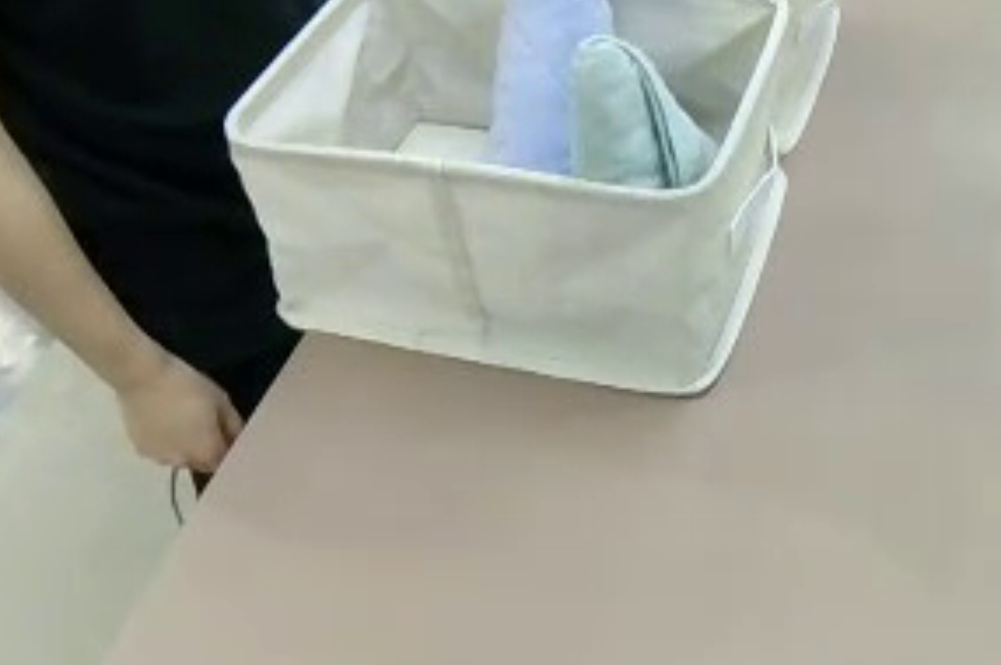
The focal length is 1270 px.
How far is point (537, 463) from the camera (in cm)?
67.8
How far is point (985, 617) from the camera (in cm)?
60.8
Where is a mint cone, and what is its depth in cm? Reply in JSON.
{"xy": [638, 120], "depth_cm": 59.9}
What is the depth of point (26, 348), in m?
2.014
